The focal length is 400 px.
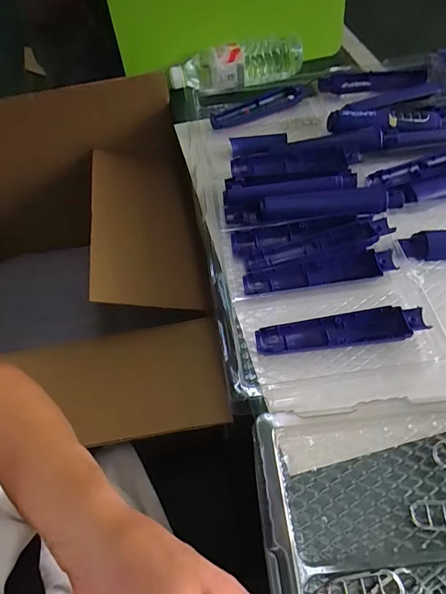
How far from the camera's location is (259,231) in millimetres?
488

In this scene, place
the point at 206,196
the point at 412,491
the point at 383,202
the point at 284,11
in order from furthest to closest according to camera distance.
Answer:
the point at 284,11
the point at 206,196
the point at 383,202
the point at 412,491

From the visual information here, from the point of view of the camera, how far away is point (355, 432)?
356 millimetres

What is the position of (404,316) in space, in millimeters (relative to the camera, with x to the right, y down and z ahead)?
(183, 20, 407)

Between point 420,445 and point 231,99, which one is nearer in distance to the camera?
point 420,445

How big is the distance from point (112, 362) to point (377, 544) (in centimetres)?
53.9

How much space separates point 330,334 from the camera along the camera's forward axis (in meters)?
0.42

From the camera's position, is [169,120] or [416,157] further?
[169,120]

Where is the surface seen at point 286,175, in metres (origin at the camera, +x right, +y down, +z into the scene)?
(0.082, -0.157, 0.525)

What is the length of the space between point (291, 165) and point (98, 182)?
45.1 centimetres

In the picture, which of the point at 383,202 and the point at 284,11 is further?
the point at 284,11

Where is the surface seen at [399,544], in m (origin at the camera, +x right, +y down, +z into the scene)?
(0.137, 0.192, 0.308)

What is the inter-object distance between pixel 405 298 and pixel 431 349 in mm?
68

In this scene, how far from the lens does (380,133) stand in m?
0.55

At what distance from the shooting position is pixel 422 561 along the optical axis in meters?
0.30

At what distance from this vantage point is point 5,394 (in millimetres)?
352

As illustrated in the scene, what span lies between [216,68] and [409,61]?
1.084ft

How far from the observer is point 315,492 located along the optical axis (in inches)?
13.09

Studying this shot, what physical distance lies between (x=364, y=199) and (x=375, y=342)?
19.2cm

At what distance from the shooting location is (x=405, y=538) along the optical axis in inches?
12.25

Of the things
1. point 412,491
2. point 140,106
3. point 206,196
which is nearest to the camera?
point 412,491

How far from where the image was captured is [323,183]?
51.1cm

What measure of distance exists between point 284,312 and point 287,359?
6.0cm
